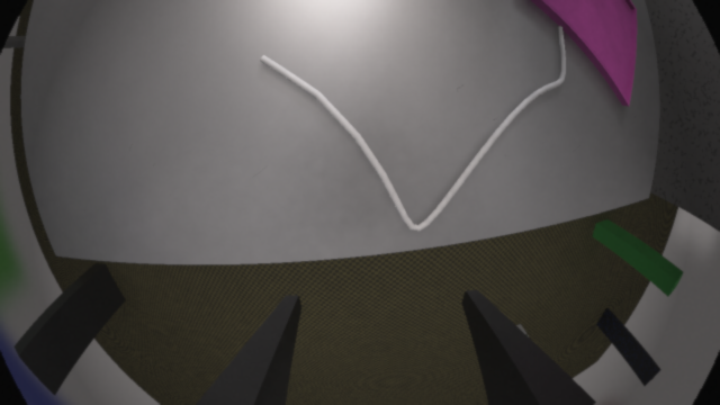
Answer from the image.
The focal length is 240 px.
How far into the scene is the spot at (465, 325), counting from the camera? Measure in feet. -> 4.3
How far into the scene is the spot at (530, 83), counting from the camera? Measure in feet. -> 0.5
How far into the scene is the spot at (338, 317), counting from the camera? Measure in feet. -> 4.0
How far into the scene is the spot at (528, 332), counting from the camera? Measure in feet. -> 4.8
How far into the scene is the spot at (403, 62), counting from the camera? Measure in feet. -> 0.5
